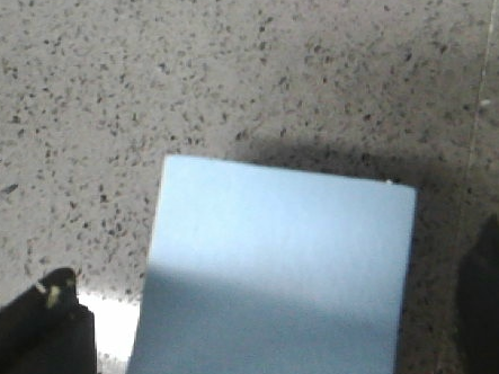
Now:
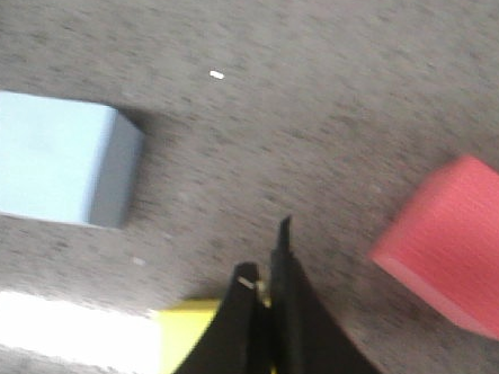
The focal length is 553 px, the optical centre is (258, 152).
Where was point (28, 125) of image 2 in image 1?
out of view
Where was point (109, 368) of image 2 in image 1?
out of view
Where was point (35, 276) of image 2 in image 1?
out of view
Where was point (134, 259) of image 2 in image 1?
out of view
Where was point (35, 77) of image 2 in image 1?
out of view
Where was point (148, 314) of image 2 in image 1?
out of view
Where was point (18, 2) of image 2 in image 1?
out of view
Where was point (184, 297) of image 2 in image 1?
out of view
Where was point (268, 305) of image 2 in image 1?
on the gripper
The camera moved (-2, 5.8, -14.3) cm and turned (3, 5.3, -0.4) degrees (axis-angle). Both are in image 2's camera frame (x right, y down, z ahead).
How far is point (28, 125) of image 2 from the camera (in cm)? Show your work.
In image 1: out of view, so can't triangulate
Depth ≈ 26.6 cm
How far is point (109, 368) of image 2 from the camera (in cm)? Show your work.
In image 1: out of view, so can't triangulate
Depth ≈ 30.2 cm
